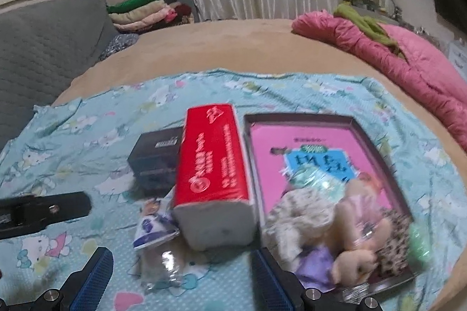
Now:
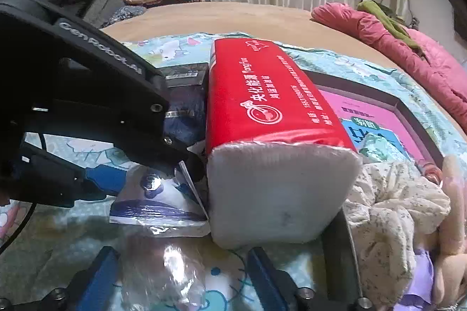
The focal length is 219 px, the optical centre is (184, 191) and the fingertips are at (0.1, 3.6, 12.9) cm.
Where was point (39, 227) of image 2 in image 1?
[84, 247]
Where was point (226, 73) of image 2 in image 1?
[187, 152]
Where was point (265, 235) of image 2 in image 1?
[216, 242]
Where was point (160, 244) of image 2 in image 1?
[160, 251]
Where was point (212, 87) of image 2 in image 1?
[179, 162]
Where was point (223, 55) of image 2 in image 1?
[189, 130]
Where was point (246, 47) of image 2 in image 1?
[206, 119]
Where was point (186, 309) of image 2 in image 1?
[175, 284]
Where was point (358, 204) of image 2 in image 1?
[277, 219]
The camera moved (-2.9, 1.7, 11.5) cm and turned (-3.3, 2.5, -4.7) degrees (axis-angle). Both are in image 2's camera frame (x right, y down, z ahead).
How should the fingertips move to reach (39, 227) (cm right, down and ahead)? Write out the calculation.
Match in image 1: (84, 247)
Lens distortion: too large to triangulate
Depth by eye: about 16.7 cm
Right of the camera: about -13.4 cm
Down from the camera: about 3.3 cm
Offset = (right, down, depth) - fingertips = (-13.4, 3.3, 16.7) - (0.1, 3.6, 12.9) = (-13.5, -0.3, 3.8) cm
Between the fingers? no
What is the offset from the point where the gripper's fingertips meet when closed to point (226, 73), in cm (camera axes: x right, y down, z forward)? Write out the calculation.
Match in image 1: (187, 152)
Lens distortion: too large to triangulate
Depth by eye: about 12.0 cm
Right of the camera: about 2.6 cm
Down from the camera: about -7.4 cm
Offset = (right, down, depth) - fingertips = (2.6, -7.4, 12.0) - (0.1, 3.6, 12.9) = (2.5, -11.0, -0.9) cm
Between the fingers? no
